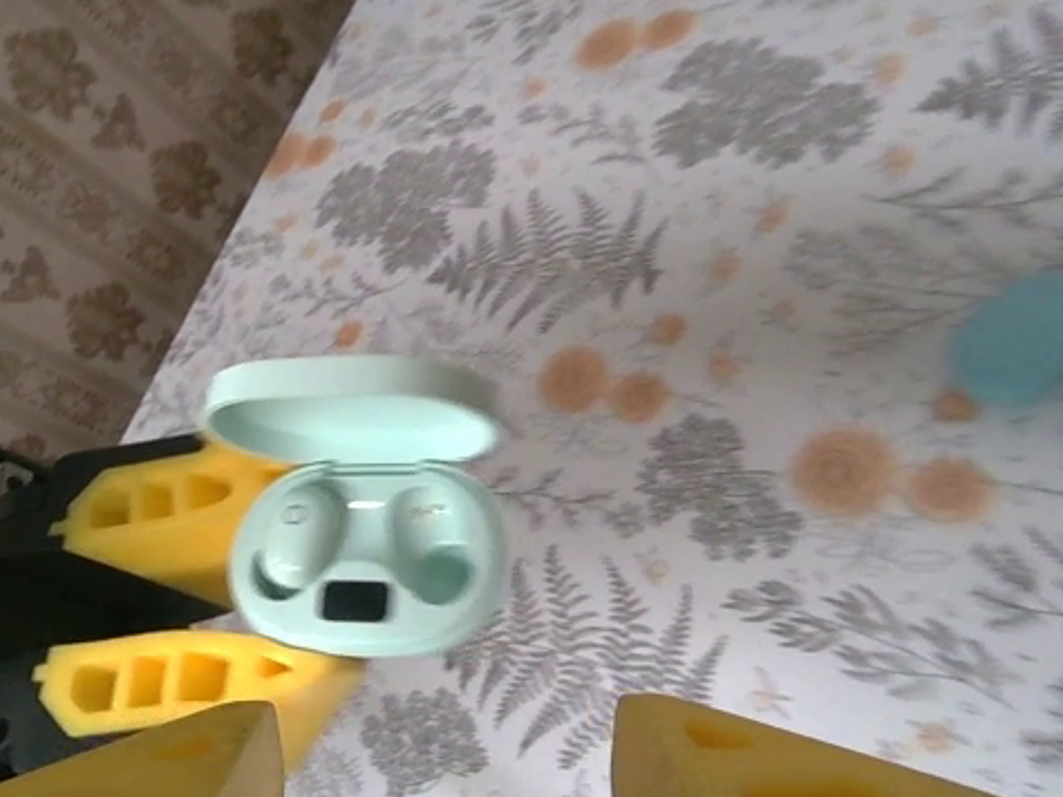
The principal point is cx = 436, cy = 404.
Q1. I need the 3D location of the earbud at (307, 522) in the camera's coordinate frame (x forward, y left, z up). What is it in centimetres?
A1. (18.4, 2.7, -2.5)

